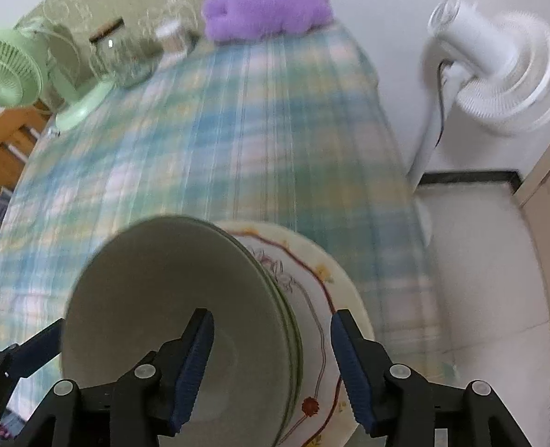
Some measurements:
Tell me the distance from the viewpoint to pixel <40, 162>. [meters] around 0.444 meters
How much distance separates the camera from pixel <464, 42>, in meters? around 0.323 meters
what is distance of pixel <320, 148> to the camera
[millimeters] around 295 millimeters
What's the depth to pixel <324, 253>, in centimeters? around 19.8 centimeters
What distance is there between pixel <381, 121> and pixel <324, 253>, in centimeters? around 19.4 centimeters
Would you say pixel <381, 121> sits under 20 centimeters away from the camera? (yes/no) no
